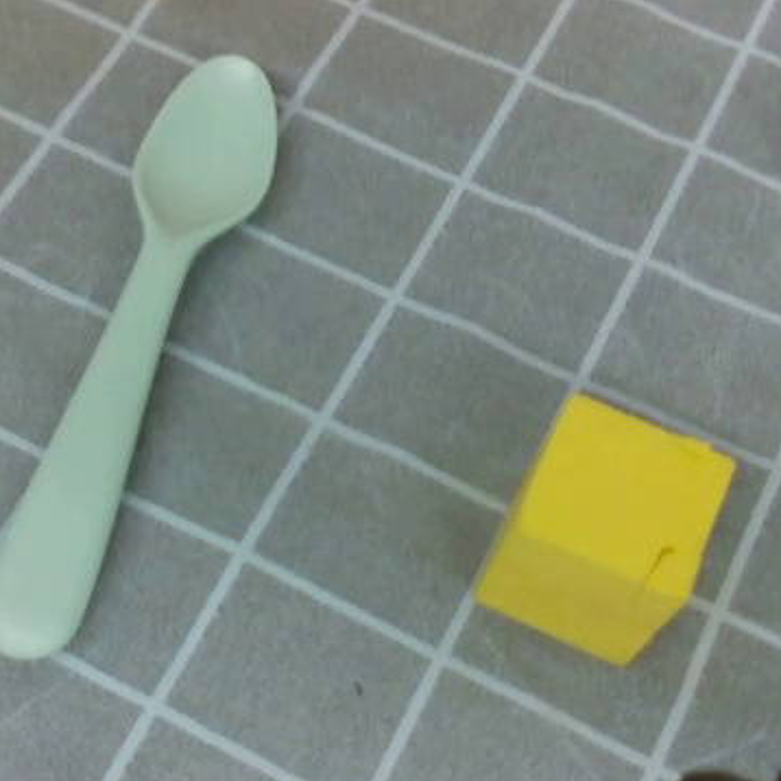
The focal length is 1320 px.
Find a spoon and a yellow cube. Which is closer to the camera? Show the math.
Spoon: at (206, 160), depth ≈ 32.8 cm
Yellow cube: at (594, 563), depth ≈ 25.4 cm
Compare the depths: 25.4 < 32.8
Answer: yellow cube
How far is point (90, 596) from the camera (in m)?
0.285
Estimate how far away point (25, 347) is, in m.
0.309
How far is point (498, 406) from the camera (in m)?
0.309
